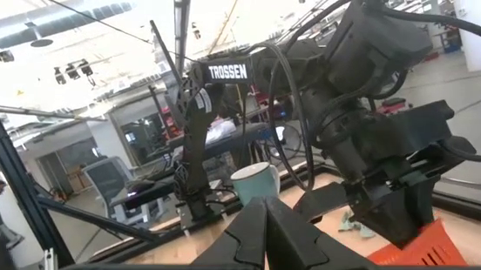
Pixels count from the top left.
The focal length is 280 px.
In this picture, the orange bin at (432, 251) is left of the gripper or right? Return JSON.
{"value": "right"}
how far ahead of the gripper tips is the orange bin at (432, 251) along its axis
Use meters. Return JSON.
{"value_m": 0.100}
